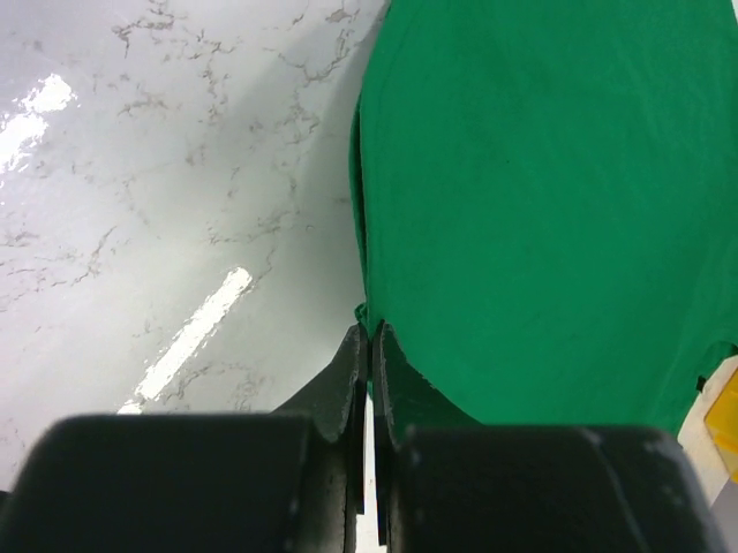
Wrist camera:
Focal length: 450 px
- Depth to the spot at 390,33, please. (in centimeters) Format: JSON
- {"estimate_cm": 23.9}
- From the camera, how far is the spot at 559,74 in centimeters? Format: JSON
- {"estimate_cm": 30.3}
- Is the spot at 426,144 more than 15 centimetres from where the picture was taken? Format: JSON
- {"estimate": true}
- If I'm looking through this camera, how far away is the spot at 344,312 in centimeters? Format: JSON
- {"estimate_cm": 27.3}
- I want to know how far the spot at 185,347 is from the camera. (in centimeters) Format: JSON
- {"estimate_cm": 23.1}
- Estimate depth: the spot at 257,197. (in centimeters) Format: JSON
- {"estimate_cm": 22.9}
